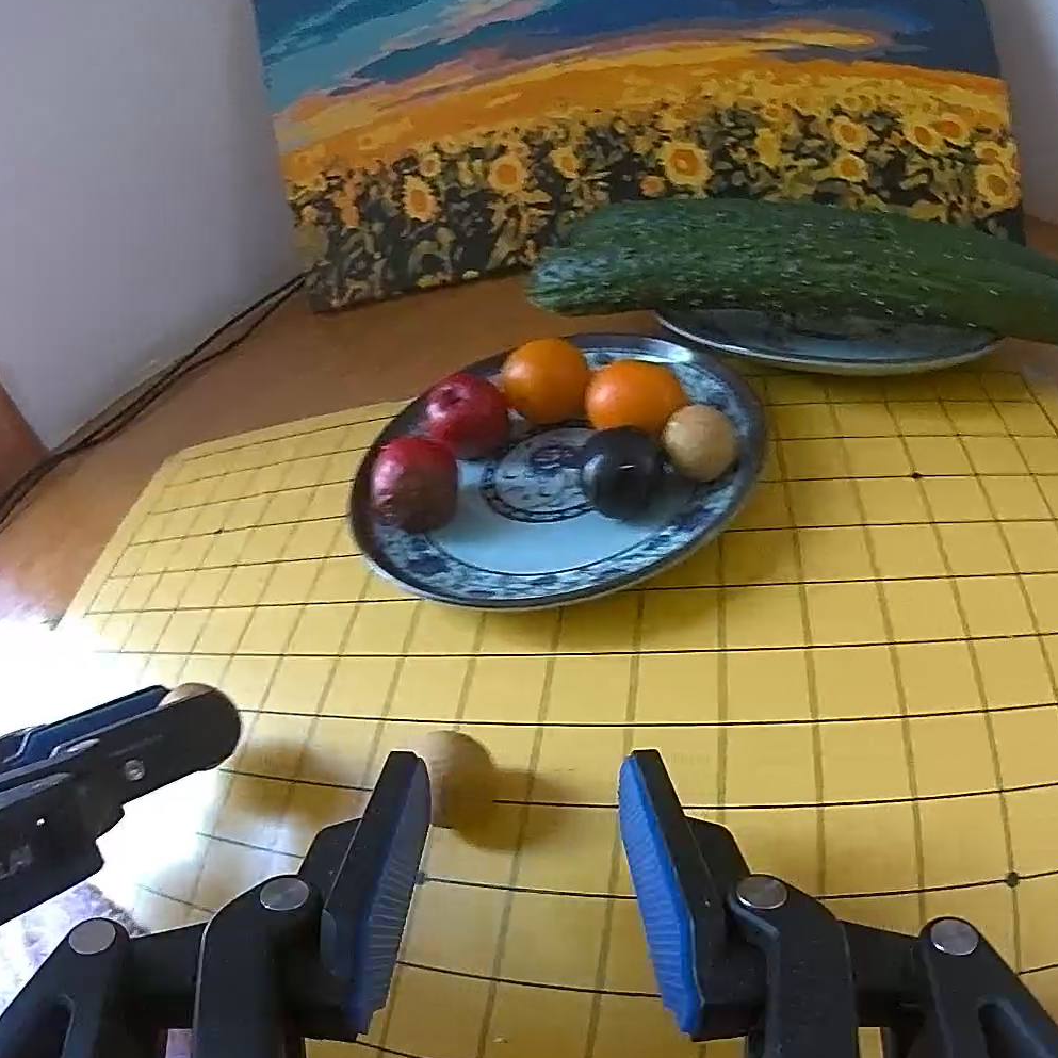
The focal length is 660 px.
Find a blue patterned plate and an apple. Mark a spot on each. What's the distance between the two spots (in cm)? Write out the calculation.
Blue patterned plate: pixel (523, 541), depth ≈ 21.2 cm
Apple: pixel (464, 406), depth ≈ 22.9 cm
Difference across the image ≈ 5.6 cm
Depth difference = 22.9 − 21.2 = 1.7 cm
Straight-line distance = √(difference across the image² + depth difference²) = √(5.6² + 1.7²) = 5.9 cm
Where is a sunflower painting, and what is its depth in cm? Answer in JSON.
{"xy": [487, 65], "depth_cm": 31.2}
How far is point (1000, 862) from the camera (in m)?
0.113
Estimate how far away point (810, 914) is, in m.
0.071
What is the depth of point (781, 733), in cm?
15.1
